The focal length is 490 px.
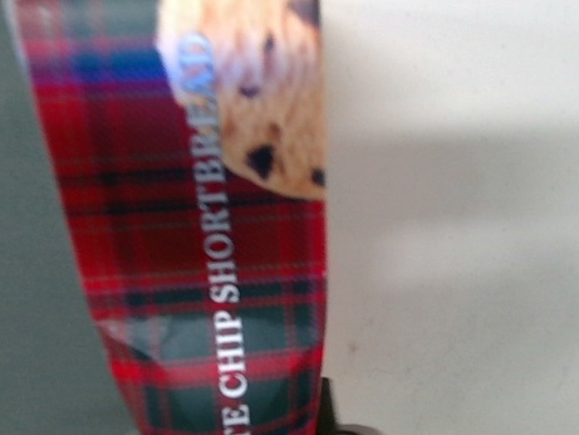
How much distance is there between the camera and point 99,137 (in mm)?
65

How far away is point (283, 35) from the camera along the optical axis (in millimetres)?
63

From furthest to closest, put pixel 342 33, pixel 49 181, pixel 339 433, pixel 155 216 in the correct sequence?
pixel 49 181
pixel 342 33
pixel 339 433
pixel 155 216

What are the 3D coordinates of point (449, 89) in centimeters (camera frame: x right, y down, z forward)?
(4.7, -3.7, 14.4)

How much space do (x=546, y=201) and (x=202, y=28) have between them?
0.130 m

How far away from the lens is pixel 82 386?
18.7cm

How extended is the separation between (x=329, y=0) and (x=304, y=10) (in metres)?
0.083

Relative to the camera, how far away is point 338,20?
0.458ft

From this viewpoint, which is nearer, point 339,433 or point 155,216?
point 155,216

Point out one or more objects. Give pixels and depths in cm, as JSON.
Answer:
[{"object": "tray", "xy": [501, 258], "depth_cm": 15.9}, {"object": "box", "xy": [200, 247], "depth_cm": 7.0}]

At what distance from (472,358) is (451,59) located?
10.2 centimetres

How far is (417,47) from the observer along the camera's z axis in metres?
0.140

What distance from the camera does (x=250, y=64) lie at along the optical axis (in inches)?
2.49

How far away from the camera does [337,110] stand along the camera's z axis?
0.483ft

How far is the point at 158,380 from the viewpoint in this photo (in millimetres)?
75

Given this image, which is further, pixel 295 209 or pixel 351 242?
pixel 351 242

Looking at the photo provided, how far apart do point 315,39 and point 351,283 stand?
0.111m

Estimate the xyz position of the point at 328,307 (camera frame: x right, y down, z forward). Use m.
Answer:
(0.014, 0.031, 0.169)
